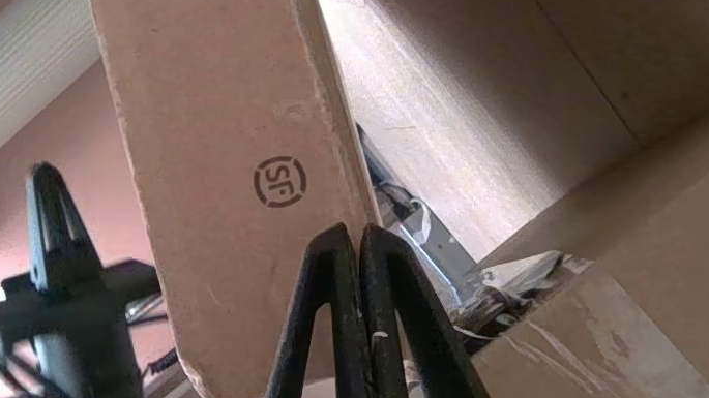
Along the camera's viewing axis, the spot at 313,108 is 177 mm out.
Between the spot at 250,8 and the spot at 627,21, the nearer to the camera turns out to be the spot at 250,8.
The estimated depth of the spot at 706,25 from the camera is 246 mm.
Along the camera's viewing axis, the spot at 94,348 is 432 mm out.
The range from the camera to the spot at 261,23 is 181 mm.
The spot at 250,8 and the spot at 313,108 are 31 mm apart.
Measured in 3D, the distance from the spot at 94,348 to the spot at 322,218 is 326 mm.
